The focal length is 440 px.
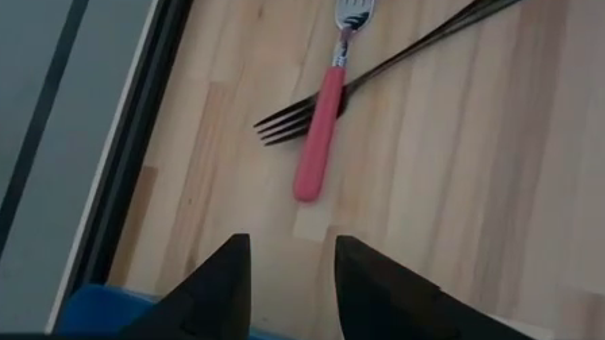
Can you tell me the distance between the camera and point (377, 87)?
1.024 ft

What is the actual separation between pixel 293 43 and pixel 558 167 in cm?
19.5

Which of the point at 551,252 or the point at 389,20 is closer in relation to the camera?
the point at 551,252

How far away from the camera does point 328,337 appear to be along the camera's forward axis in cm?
27.5

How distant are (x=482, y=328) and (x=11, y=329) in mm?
1567

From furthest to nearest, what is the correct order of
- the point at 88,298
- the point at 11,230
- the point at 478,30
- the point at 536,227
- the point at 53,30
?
the point at 53,30 > the point at 11,230 > the point at 478,30 > the point at 536,227 > the point at 88,298

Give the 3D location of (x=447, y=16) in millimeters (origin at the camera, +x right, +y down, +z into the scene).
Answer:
(99, -106, 315)

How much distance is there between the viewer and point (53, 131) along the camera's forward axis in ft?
4.594

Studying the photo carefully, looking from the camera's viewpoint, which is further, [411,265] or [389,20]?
[389,20]

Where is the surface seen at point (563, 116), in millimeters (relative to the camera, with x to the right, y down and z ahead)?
(158, -32, 281)

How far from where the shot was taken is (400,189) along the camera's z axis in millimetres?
290

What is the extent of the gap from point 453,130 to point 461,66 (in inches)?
1.77

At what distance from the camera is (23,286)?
1274mm

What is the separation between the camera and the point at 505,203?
0.275 metres

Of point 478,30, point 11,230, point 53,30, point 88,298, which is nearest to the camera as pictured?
point 88,298

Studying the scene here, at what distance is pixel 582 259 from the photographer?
259mm

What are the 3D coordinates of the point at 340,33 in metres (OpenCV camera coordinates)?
(0.027, -0.101, 0.328)

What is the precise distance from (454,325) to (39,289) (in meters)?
1.492

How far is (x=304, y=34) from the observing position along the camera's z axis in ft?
1.101

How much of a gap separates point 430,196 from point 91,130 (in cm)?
133.5

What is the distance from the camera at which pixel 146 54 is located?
0.343 metres

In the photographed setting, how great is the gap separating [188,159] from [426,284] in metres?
0.274
